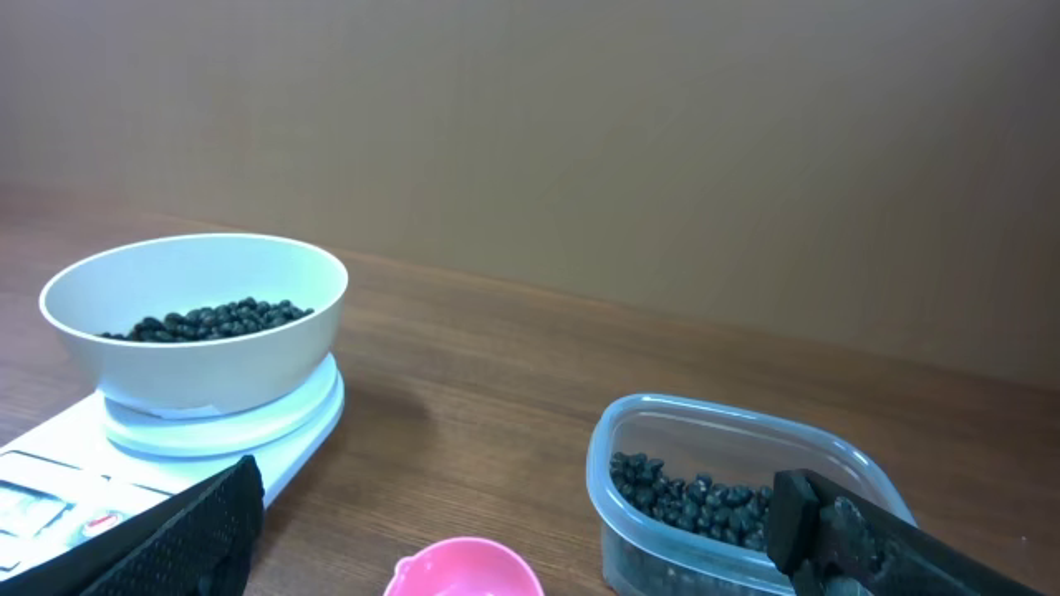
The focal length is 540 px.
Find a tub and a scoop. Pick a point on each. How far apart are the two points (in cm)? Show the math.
Tub: pixel (664, 421), depth ≈ 33.1 cm
Scoop: pixel (467, 570), depth ≈ 25.1 cm
Offset across the image ≈ 12.5 cm
Depth offset = 33.1 - 25.1 = 8.0 cm
Total distance = √(offset across the image² + depth offset²) = √(12.5² + 8.0²) = 14.8 cm
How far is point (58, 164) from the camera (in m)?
0.729
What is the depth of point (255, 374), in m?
0.297
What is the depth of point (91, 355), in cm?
27.4
